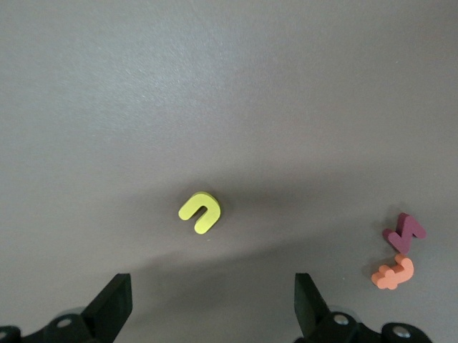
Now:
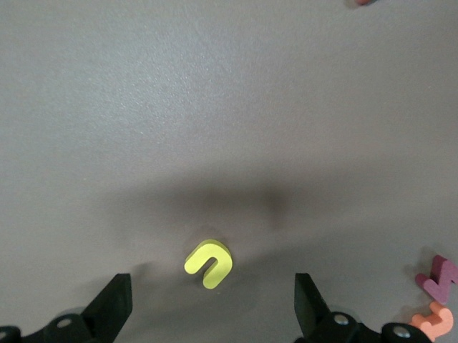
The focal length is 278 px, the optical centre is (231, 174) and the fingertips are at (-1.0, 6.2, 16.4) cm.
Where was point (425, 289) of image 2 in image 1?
[390, 242]
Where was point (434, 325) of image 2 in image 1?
[396, 273]
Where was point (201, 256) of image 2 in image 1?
[193, 205]
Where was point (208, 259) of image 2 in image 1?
[199, 207]
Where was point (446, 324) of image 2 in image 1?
[407, 272]
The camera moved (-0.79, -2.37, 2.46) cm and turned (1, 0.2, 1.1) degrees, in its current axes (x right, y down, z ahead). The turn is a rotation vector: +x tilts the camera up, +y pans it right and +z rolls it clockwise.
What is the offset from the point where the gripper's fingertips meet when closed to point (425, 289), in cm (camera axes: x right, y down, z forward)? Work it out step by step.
In image 1: (390, 242)
Lens distortion: small
Corrected for the turn = (390, 242) rotated by (-1, -0.2, -1.1) degrees = (391, 244)
Disparity in y = 244 - 289 = -45 px
Pixels from centre = 244 - 174 = 70 px
Depth = (focal length × move down - pixels from centre × move ahead) / disparity = (278 × (-2.37) - 70 × 2.46) / (-45) = (-658.86 - 172.2) / (-45) = -831.06 / (-45) = 18.5 cm
Right of the camera ≈ 13.1 cm
Down from the camera ≈ 7.7 cm
From the fingertips = (right, down, depth) - fingertips = (13.1, 7.7, 18.5) - (-1.0, 6.2, 16.4) = (14.1, 1.5, 2.1) cm
Between the fingers? no
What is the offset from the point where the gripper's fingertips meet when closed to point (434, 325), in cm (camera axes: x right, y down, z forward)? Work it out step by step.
In image 1: (396, 273)
Lens distortion: small
Corrected for the turn = (396, 273) rotated by (-1, -0.2, -1.1) degrees = (398, 275)
Disparity in y = 275 - 325 = -50 px
Pixels from centre = 275 - 174 = 101 px
Depth = (focal length × move down - pixels from centre × move ahead) / disparity = (278 × (-2.37) - 101 × 2.46) / (-50) = (-658.86 - 248.46) / (-50) = -907.32 / (-50) = 18.1 cm
Right of the camera = (x - centre x) × depth / focal length = (434 - 231) × 18.1 / 278 = 13.2 cm
Down from the camera = (y - centre y) × depth / focal length = (325 - 174) × 18.1 / 278 = 9.8 cm
From the fingertips = (right, down, depth) - fingertips = (13.2, 9.8, 18.1) - (-1.0, 6.2, 16.4) = (14.2, 3.6, 1.7) cm
Between the fingers? no
